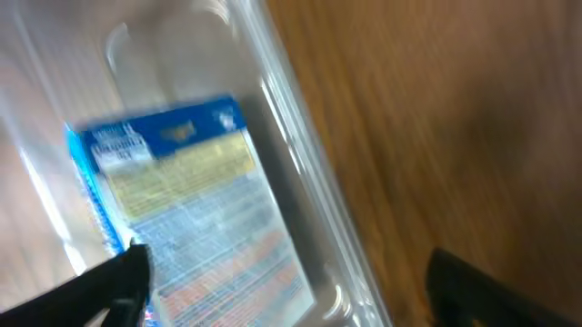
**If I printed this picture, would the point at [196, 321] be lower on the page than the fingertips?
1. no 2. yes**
2. yes

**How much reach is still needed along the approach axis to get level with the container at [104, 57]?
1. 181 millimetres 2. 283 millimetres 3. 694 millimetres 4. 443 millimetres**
1. 181 millimetres

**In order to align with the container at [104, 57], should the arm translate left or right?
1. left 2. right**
1. left

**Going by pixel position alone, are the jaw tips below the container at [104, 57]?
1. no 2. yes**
2. yes

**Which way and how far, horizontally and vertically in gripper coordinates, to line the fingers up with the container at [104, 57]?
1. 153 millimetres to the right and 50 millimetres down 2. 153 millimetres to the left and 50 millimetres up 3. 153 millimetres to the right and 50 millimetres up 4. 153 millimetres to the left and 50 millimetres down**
2. 153 millimetres to the left and 50 millimetres up

